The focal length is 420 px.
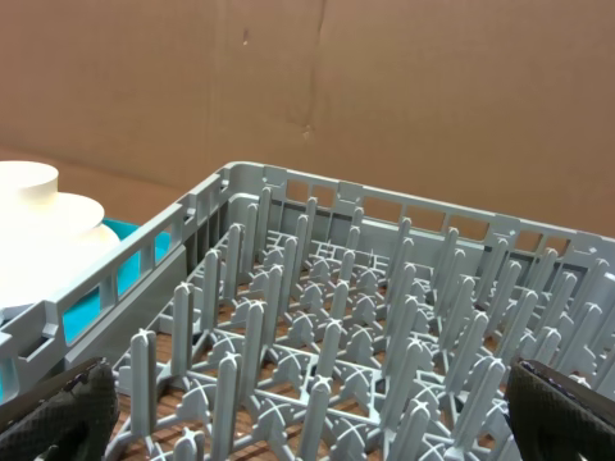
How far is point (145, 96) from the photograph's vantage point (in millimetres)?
624

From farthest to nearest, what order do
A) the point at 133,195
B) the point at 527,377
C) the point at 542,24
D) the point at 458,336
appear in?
the point at 133,195 → the point at 542,24 → the point at 458,336 → the point at 527,377

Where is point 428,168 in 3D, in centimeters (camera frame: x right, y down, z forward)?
(16.3, -8.3, 55.6)

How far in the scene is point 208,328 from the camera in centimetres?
35.2

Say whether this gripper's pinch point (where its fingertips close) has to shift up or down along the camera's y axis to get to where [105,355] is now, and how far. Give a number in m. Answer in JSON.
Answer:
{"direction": "down", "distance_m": 0.051}

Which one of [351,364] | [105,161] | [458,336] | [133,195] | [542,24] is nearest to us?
[351,364]

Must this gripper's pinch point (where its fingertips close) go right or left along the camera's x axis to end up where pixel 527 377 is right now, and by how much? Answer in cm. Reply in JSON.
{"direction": "right", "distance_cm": 4.6}

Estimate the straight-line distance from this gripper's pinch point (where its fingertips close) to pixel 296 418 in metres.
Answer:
0.21

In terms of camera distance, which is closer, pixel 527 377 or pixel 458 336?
pixel 527 377

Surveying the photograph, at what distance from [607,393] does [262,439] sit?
260 millimetres

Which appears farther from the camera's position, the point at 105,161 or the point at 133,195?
the point at 105,161

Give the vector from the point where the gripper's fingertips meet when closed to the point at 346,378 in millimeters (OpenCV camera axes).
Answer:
(30, 83, 235)

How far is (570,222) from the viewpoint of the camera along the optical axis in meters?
0.53

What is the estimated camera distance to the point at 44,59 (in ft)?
2.12

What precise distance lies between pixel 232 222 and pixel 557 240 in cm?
39.3

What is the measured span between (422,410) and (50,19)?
72.7 cm

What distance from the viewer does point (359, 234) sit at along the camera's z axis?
509 millimetres

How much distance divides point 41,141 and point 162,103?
0.25 meters

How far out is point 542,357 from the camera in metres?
0.30

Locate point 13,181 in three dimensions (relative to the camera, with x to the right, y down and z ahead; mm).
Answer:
(-269, -45, 380)

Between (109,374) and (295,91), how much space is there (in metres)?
0.52

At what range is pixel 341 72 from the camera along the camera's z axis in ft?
1.78

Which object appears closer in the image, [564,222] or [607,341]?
[607,341]

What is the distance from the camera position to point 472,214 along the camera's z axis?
47.1 centimetres

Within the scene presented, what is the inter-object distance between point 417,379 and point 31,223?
367 millimetres

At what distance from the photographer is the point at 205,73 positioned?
58.8cm

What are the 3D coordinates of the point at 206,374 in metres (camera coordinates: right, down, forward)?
(-0.076, 0.110, 0.317)
